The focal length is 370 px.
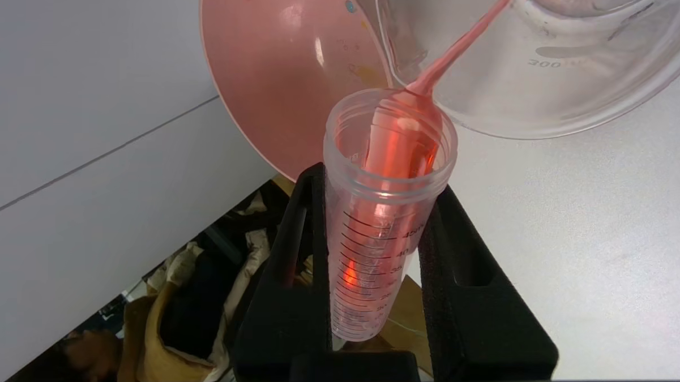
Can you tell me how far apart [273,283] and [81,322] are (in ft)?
2.184

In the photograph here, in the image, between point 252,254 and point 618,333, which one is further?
point 252,254

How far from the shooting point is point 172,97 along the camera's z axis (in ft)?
1.196

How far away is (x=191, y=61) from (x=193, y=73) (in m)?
0.017

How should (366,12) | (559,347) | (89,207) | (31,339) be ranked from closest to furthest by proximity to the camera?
(366,12) < (559,347) < (89,207) < (31,339)

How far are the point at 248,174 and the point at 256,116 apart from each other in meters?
0.453

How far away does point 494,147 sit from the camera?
9.45 inches

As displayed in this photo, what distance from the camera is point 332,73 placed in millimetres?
273

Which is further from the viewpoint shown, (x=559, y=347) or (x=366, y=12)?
(x=559, y=347)

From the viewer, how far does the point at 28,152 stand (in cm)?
27.9

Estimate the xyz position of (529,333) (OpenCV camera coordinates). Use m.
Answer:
(0.035, 0.027, 0.068)

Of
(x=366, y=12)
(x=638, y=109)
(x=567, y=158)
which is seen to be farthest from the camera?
(x=567, y=158)

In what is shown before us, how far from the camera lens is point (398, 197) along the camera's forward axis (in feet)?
0.307

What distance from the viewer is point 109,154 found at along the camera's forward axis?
1.160ft

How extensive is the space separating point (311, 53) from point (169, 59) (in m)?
0.143

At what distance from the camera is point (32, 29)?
0.218m

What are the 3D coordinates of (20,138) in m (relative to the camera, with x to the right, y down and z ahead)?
(-0.234, -0.039, 0.264)

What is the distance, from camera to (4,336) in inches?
17.15

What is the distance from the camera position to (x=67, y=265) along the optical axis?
17.09 inches

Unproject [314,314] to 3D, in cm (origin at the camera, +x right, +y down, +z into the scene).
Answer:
(-0.5, 2.5, 7.4)

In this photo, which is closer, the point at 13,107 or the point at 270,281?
the point at 270,281

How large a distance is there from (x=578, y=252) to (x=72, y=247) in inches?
19.61

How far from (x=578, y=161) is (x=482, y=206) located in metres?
0.077
